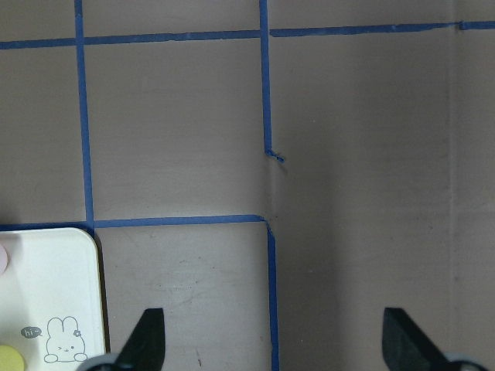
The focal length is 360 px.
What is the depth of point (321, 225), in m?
0.477
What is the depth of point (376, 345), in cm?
48.5
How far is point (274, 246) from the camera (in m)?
0.479
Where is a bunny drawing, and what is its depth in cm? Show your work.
Position in the image: (66, 347)
Edge pixels: (47, 340), (82, 338)
Apparent size = √((82 − 47)² + (340 − 338)²) = 35 px
Actual size ≈ 4.8 cm
Distance from the camera = focal length × actual size ÷ apparent size = 360 × 4.8 ÷ 35 = 49.4 cm
